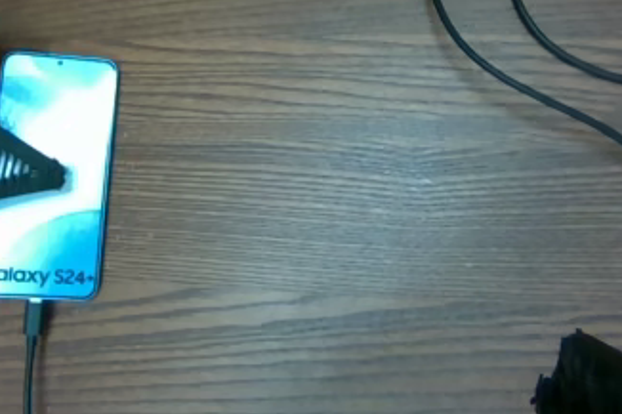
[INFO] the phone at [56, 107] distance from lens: 415 millimetres.
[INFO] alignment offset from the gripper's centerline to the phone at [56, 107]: Left by 136 millimetres / down by 84 millimetres.
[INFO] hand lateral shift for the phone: Left by 136 millimetres.
